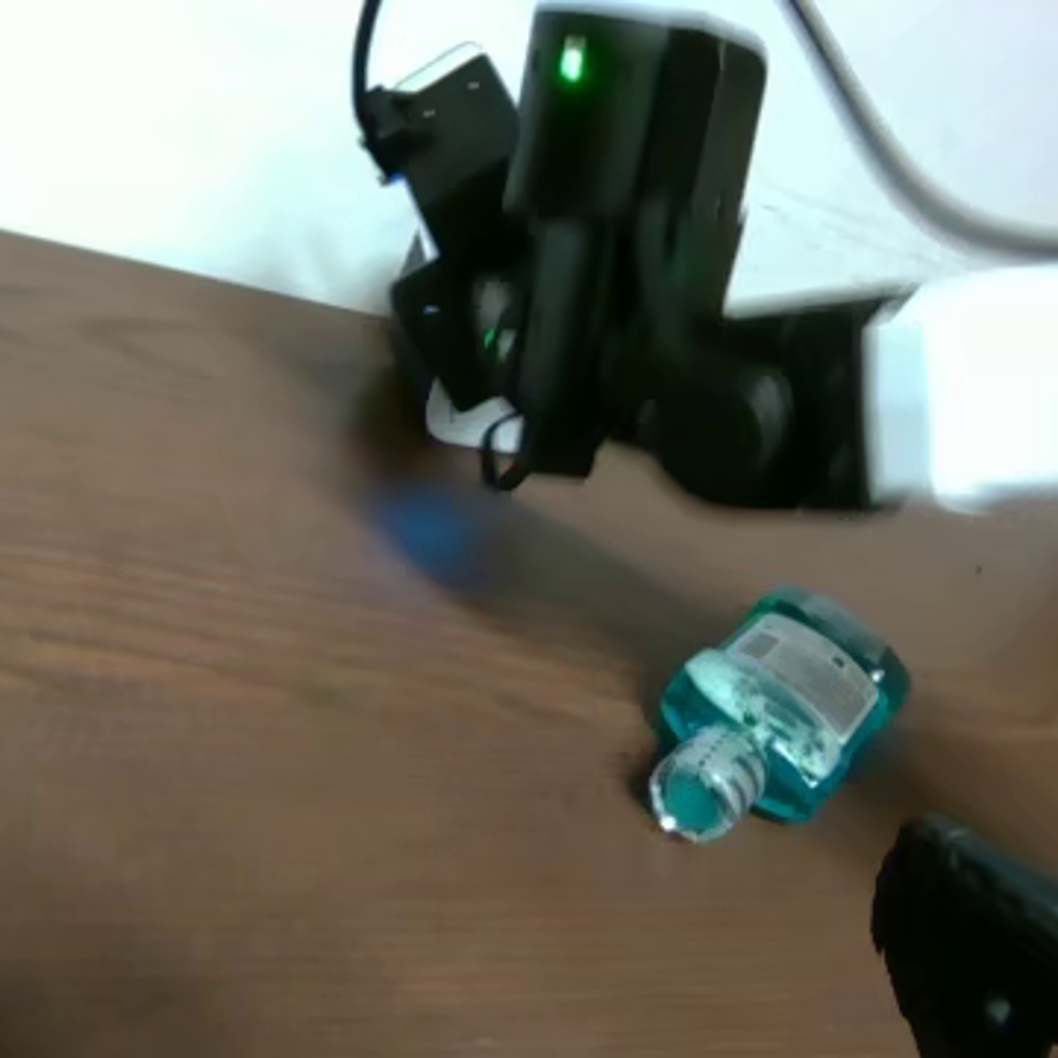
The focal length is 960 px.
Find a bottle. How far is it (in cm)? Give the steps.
Location: (780, 700)
Edge pixels: (685, 664), (836, 785)
Size in the image = √((836 − 685)² + (785 − 664)²) = 193 px
Actual size ≈ 7.0 cm
Distance from the camera = focal length × actual size / size in the image = 960 × 7.0 / 193 = 34.8 cm
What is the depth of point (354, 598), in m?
0.386
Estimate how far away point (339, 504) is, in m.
0.434
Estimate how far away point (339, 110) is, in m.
0.532
